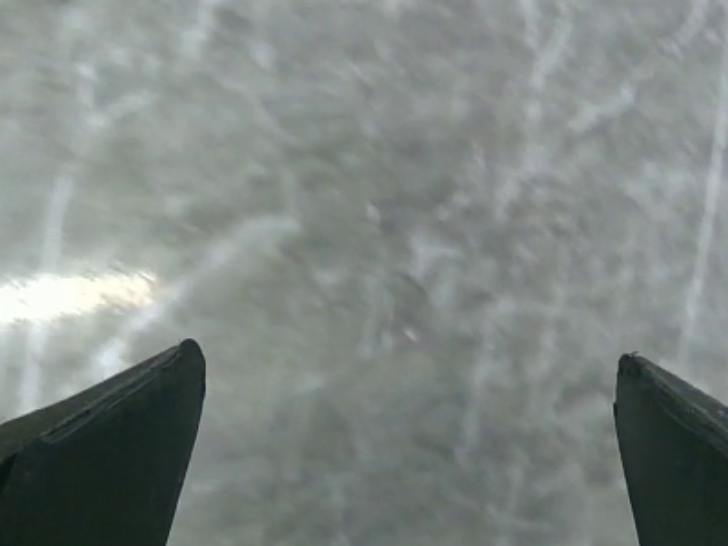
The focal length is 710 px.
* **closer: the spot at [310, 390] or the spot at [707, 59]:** The spot at [310, 390].
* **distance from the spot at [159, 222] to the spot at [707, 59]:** 287 millimetres.
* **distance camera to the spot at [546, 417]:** 319 millimetres.
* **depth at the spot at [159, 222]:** 296 millimetres.
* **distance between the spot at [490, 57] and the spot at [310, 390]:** 176 millimetres.
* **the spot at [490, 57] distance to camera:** 335 millimetres.
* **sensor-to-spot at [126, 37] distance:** 302 millimetres.
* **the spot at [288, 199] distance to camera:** 307 millimetres.
